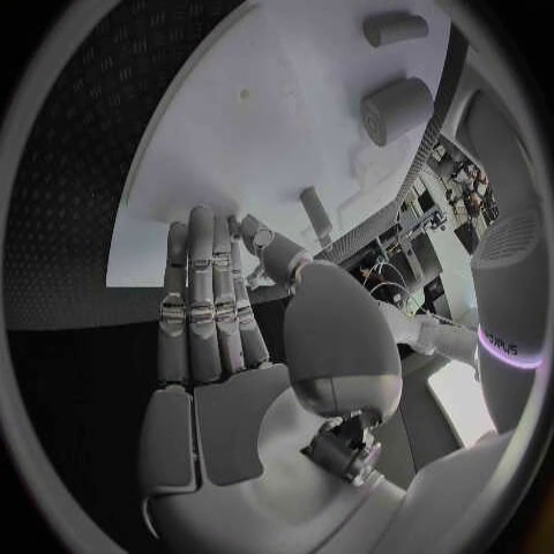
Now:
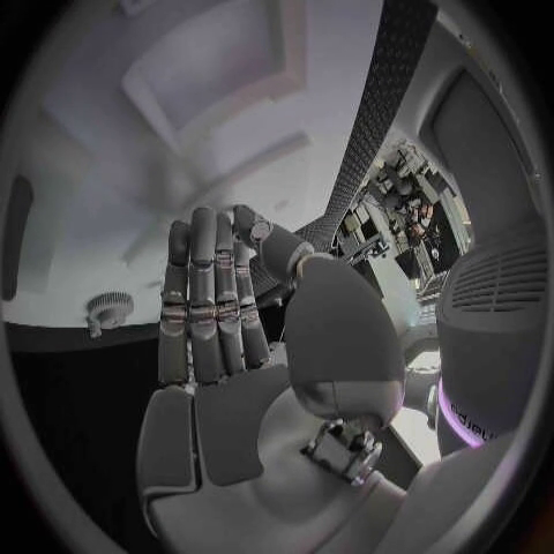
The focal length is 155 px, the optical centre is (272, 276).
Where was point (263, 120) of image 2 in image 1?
[381, 169]
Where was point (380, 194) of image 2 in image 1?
[434, 161]
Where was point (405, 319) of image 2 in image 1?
[466, 299]
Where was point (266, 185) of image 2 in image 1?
[373, 192]
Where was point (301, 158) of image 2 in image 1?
[390, 177]
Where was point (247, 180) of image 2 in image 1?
[367, 191]
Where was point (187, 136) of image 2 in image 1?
[357, 178]
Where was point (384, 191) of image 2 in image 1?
[438, 157]
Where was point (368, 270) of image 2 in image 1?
[426, 244]
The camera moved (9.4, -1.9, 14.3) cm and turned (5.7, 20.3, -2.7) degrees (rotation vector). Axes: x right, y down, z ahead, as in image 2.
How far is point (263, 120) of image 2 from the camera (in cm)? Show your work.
Match in image 1: (381, 169)
Lens distortion: too large to triangulate
Depth by eye ≈ 7.7 cm
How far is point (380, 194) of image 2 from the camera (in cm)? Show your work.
Match in image 1: (434, 161)
Lens distortion: too large to triangulate
Depth by eye ≈ 191.1 cm
